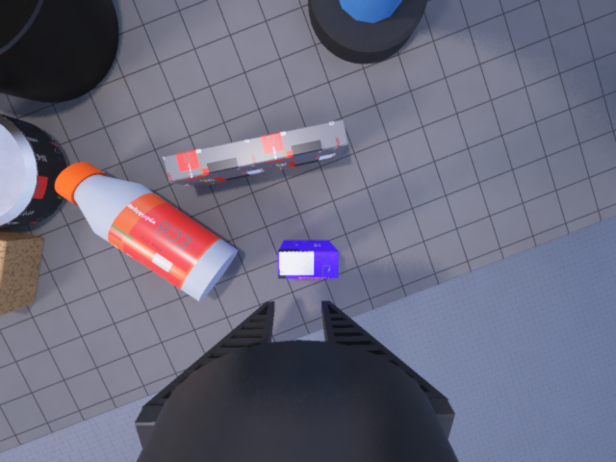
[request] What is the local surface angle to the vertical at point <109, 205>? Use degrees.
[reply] 75
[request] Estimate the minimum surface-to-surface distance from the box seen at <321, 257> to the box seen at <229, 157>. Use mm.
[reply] 58
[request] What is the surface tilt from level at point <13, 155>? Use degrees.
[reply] 0
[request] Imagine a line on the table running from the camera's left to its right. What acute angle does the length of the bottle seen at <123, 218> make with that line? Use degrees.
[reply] 35
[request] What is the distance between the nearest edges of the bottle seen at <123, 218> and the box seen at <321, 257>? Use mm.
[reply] 35
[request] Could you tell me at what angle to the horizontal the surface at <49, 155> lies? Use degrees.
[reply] 90
